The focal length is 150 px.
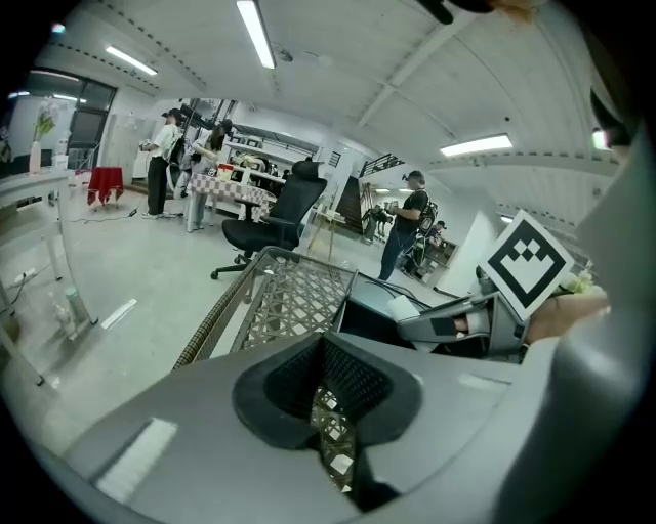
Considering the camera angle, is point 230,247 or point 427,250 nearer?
point 230,247

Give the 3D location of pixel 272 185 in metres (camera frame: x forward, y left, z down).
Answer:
(3.335, 1.242, -1.764)

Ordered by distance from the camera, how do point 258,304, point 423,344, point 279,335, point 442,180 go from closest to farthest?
point 423,344 < point 279,335 < point 258,304 < point 442,180

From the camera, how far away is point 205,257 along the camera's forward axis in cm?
137.1

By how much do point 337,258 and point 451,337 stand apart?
2870 mm

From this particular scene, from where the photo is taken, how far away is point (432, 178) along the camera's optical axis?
3.32 m

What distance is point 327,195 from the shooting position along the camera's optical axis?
19.444 feet

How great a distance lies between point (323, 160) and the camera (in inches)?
119.26

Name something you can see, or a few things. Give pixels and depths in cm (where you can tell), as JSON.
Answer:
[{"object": "lattice table", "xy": [293, 291], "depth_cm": 36.6}, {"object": "office chair", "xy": [278, 215]}]

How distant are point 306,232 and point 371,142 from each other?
102.52 inches

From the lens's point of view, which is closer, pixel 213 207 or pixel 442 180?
pixel 213 207

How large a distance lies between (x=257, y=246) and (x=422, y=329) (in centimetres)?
104.1

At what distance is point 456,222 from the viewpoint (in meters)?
3.36

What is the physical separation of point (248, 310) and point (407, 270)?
449.0 centimetres

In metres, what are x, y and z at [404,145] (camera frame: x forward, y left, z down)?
(2.885, -1.847, -2.678)

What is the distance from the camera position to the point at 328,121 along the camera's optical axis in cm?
279.2

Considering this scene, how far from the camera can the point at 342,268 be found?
22.86 inches

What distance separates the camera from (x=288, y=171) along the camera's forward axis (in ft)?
11.78
